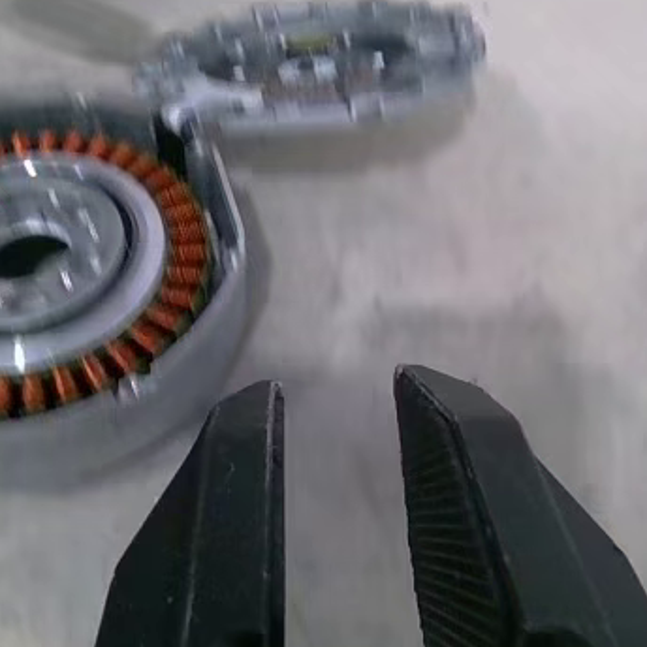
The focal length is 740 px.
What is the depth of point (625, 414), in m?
0.16
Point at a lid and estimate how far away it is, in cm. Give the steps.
Position in the image: (288, 68)
Edge pixels: (137, 80), (484, 50)
Apparent size = √((484 − 137)² + (80 − 50)²) = 348 px
True size ≈ 8.9 cm
Distance from the camera = focal length × true size ÷ apparent size = 740 × 8.9 ÷ 348 = 18.9 cm
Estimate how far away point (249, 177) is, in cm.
19.0
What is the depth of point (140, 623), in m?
0.06
